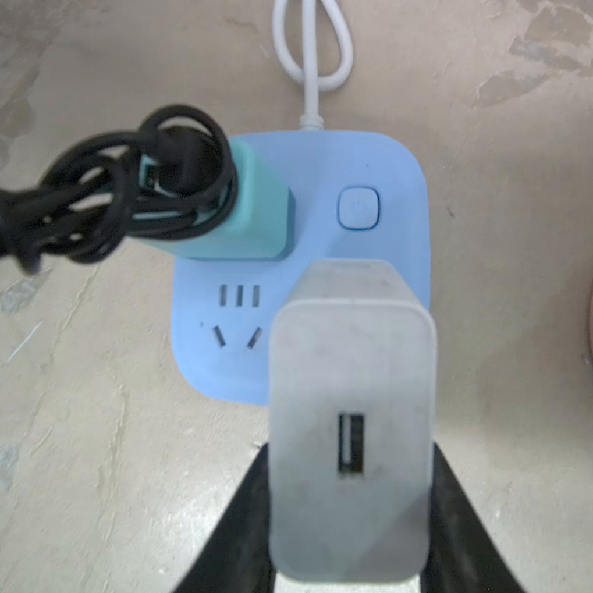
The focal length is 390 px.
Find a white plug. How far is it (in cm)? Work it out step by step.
Location: (352, 340)
Endpoints: (270, 419), (433, 423)
Apparent span = √((433 - 270)² + (423 - 419)²) = 163 px
Actual span ≈ 3.1 cm
Depth = focal length · actual span / apparent span = 390 · 3.1 / 163 = 7.4 cm
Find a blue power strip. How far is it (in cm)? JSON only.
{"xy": [352, 175], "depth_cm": 15.8}
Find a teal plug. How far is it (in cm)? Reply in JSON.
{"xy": [255, 233], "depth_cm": 12.2}
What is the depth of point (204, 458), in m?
0.170
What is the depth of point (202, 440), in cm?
17.1
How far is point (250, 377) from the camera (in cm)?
15.0
